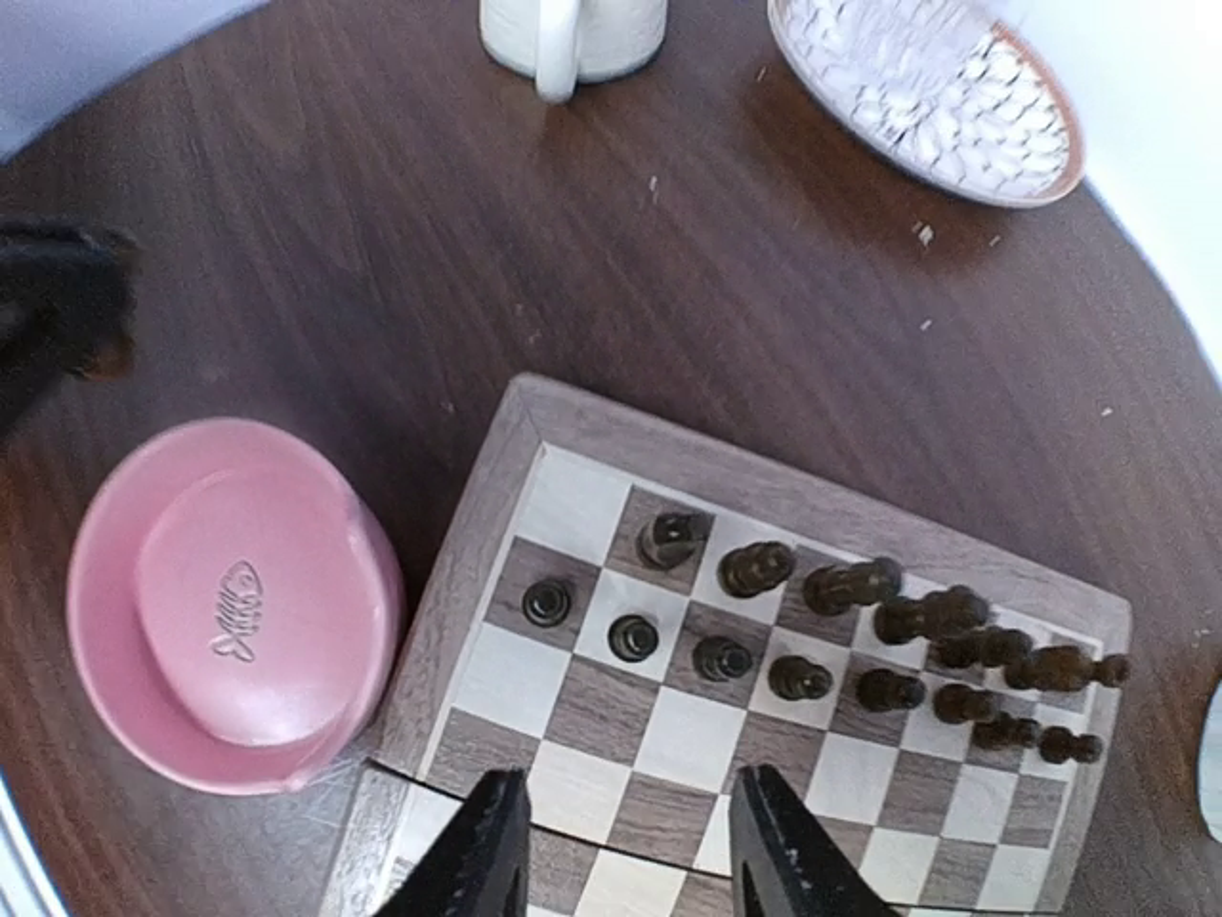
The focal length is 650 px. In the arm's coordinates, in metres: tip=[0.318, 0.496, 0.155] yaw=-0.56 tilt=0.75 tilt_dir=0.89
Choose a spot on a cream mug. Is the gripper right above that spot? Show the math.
Cream mug: pixel (562, 42)
Spot straight below the gripper: (593, 734)
Gap right in the image ≈ -0.016 m
Gap up in the image ≈ 0.263 m
Image right, in the arm's axes = (cos(yaw), sin(yaw)) = (cos(-0.56), sin(-0.56)) = (0.847, -0.531)
Image up, in the arm's axes = (-sin(yaw), cos(yaw)) = (0.531, 0.847)
Move = gap right * image right + gap up * image up = -0.016 * (0.847, -0.531) + 0.263 * (0.531, 0.847) = (0.126, 0.231) m
Target = tip + move = (0.318, 0.496) + (0.126, 0.231) = (0.444, 0.727) m
Distance to move = sqrt(0.126^2 + 0.231^2) = 0.263 m
Lined up (within 0.02 m)? 0.263 >= 0.02, so no
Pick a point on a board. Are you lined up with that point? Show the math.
Board: pixel (631, 749)
Spot straight below the gripper: (593, 734)
Gap right in the image ≈ 0.013 m
Gap up in the image ≈ -0.005 m
Image right, in the arm's axes = (cos(yaw), sin(yaw)) = (cos(-0.56), sin(-0.56)) = (0.847, -0.531)
Image up, in the arm's axes = (-sin(yaw), cos(yaw)) = (0.531, 0.847)
Move = gap right * image right + gap up * image up = 0.013 * (0.847, -0.531) + (-0.005) * (0.531, 0.847) = (0.008, -0.011) m
Target = tip + move = (0.318, 0.496) + (0.008, -0.011) = (0.326, 0.485) m
Distance to move = sqrt(0.008^2 + (-0.011)^2) = 0.014 m
Lined up (within 0.02 m)? 0.014 < 0.02, so yes
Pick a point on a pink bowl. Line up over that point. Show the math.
Pink bowl: pixel (235, 591)
Spot straight below the gripper: (593, 734)
Gap right in the image ≈ -0.132 m
Gap up in the image ≈ 0.043 m
Image right, in the arm's axes = (cos(yaw), sin(yaw)) = (cos(-0.56), sin(-0.56)) = (0.847, -0.531)
Image up, in the arm's axes = (-sin(yaw), cos(yaw)) = (0.531, 0.847)
Move = gap right * image right + gap up * image up = -0.132 * (0.847, -0.531) + 0.043 * (0.531, 0.847) = (-0.089, 0.107) m
Target = tip + move = (0.318, 0.496) + (-0.089, 0.107) = (0.229, 0.603) m
Distance to move = sqrt((-0.089)^2 + 0.107^2) = 0.139 m
Lined up already (within 0.02 m)? 0.139 >= 0.02, so no
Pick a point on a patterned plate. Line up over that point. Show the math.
Patterned plate: pixel (999, 138)
Spot straight below the gripper: (593, 734)
Gap right in the image ≈ 0.243 m
Gap up in the image ≈ 0.300 m
Image right, in the arm's axes = (cos(yaw), sin(yaw)) = (cos(-0.56), sin(-0.56)) = (0.847, -0.531)
Image up, in the arm's axes = (-sin(yaw), cos(yaw)) = (0.531, 0.847)
Move = gap right * image right + gap up * image up = 0.243 * (0.847, -0.531) + 0.300 * (0.531, 0.847) = (0.365, 0.125) m
Target = tip + move = (0.318, 0.496) + (0.365, 0.125) = (0.683, 0.621) m
Distance to move = sqrt(0.365^2 + 0.125^2) = 0.386 m
Lined up already (within 0.02 m)? 0.386 >= 0.02, so no
